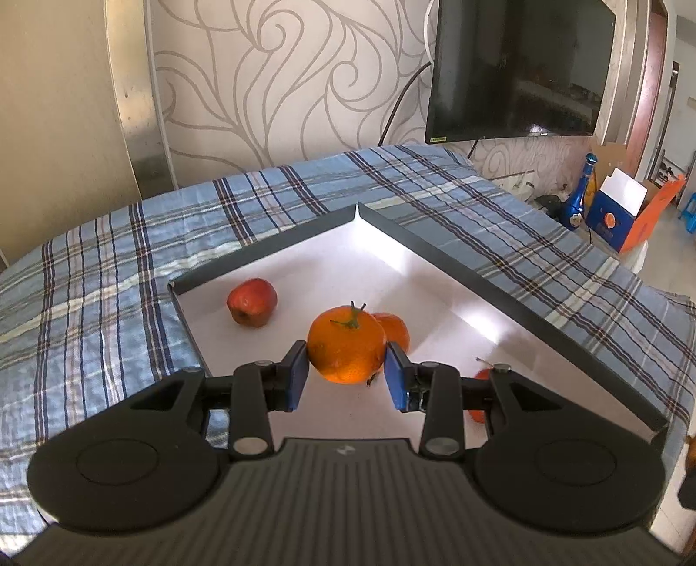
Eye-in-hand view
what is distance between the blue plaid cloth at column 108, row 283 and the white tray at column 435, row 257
Roughly 0.299 m.
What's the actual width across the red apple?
Roughly 0.035 m.
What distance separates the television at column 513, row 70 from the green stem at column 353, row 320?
Roughly 0.730 m.
